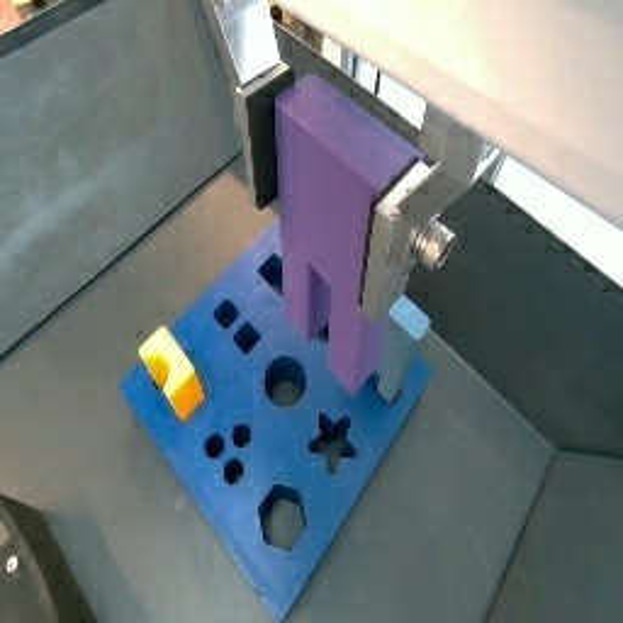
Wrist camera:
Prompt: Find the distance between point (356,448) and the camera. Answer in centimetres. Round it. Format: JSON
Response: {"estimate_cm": 36}

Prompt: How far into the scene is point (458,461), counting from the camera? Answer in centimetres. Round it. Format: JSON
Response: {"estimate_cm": 41}

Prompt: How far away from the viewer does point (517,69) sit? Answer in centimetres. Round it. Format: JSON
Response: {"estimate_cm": 6}

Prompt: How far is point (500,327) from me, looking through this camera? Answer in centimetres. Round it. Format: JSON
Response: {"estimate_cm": 41}

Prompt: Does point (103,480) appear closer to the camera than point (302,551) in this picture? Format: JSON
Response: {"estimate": false}

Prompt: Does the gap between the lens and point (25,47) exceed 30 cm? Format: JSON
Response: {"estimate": true}

